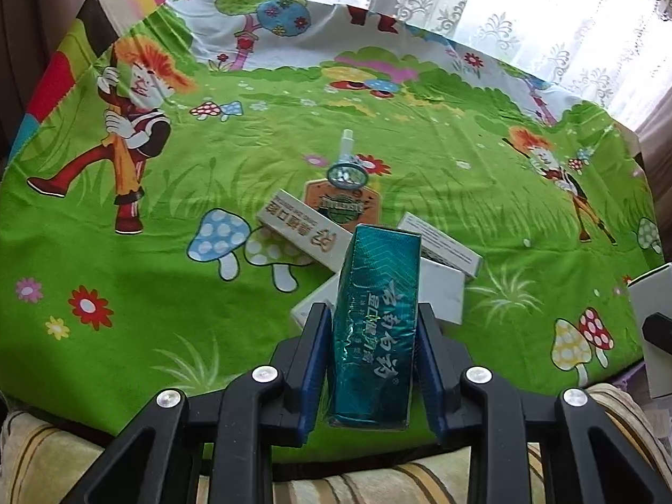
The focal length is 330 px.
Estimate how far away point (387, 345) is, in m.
0.096
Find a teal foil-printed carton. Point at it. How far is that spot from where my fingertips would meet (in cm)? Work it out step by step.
Where the fingertips would meet: at (368, 311), depth ≈ 13.1 cm
Teal foil-printed carton: at (377, 327), depth ≈ 9.8 cm
Ahead = object depth - fingertip depth = 9.8 - 13.1 = -3.3 cm
Right of the fingertips ≈ 0.3 cm
Down from the fingertips ≈ -0.3 cm
Total distance = √(ahead² + right² + down²) = √((-3.3)² + 0.3² + (-0.3)²) = 3.3 cm
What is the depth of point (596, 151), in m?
0.510
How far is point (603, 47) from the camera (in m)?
0.647
